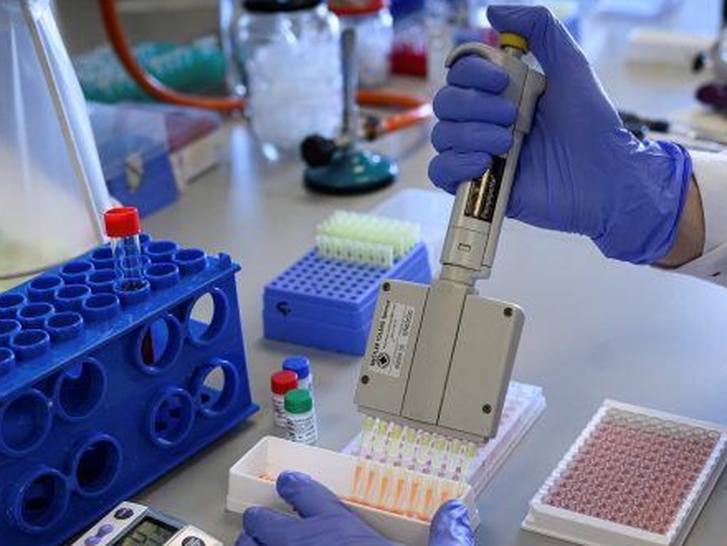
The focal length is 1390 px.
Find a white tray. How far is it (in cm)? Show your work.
Location: (334, 478)
Edge pixels: (235, 465), (479, 522)
Size in pixels = √((479 − 235)² + (522 − 465)²) = 251 px
Real size ≈ 13.7 cm
Depth = focal length × real size ÷ size in pixels = 1390 × 13.7 ÷ 251 = 75.9 cm
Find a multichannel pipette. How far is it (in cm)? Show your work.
Location: (448, 315)
Edge pixels: (415, 464), (521, 37)
Size in pixels = √((521 − 415)² + (464 − 37)²) = 440 px
Real size ≈ 22.8 cm
Depth = focal length × real size ÷ size in pixels = 1390 × 22.8 ÷ 440 = 72.0 cm
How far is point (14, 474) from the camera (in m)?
0.708
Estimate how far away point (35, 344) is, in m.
0.706
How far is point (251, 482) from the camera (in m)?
0.752
